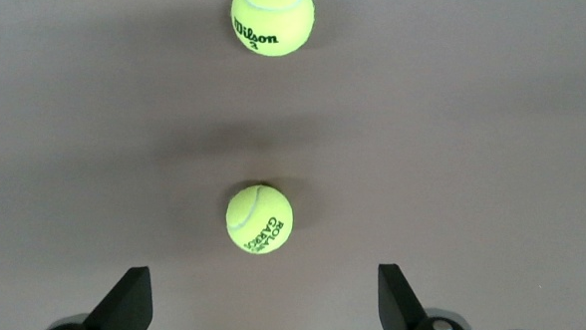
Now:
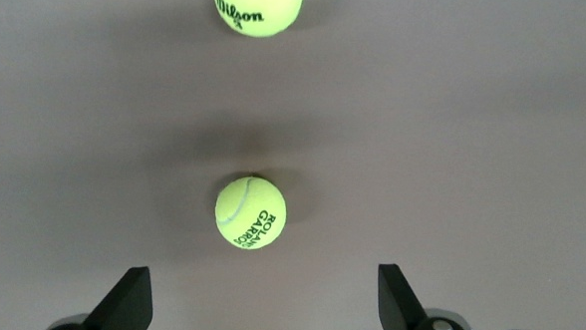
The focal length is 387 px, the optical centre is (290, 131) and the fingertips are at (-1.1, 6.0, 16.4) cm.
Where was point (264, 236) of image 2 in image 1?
[272, 242]
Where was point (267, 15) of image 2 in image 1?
[281, 38]
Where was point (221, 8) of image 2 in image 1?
[239, 30]
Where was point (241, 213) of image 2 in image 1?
[251, 220]
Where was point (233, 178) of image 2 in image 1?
[243, 186]
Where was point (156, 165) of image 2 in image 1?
[169, 171]
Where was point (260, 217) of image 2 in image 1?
[269, 223]
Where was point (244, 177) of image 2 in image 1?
[254, 186]
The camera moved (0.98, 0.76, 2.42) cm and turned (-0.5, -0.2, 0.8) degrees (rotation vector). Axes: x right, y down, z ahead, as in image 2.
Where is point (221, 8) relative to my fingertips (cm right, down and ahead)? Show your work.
Match in image 1: (239, 30)
Lens distortion: small
Corrected for the turn = (239, 30) rotated by (0.5, 0.2, -0.8) degrees = (239, 27)
Disparity in y = 27 - 8 = 19 px
Pixels from centre = 27 - 131 = -104 px
Depth = (focal length · move down - pixels from centre · move ahead) / disparity = (387 · 0.76 - (-104) · 2.42) / 19 = (294.12 - (-251.68)) / 19 = 545.8 / 19 = 28.7 cm
Right of the camera = (x - centre x) · depth / focal length = (221 - 290) · 28.7 / 387 = -5.1 cm
Down from the camera = (y - centre y) · depth / focal length = (8 - 131) · 28.7 / 387 = -9.1 cm
Offset = (right, down, depth) - fingertips = (-5.1, -9.1, 28.7) - (-1.1, 6.0, 16.4) = (-4.0, -15.1, 12.3) cm
Between the fingers? no
